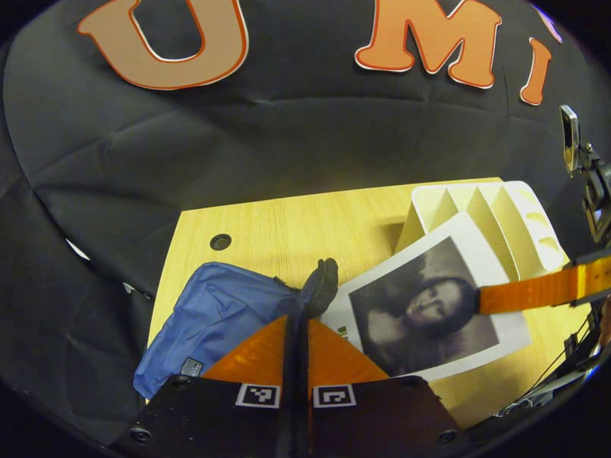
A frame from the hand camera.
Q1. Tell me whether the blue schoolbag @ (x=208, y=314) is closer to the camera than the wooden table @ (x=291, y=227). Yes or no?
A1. yes

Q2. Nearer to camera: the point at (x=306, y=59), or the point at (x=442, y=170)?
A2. the point at (x=306, y=59)

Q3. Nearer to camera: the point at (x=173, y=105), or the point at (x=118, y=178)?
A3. the point at (x=173, y=105)

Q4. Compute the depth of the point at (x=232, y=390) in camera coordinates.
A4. about 6.3 cm

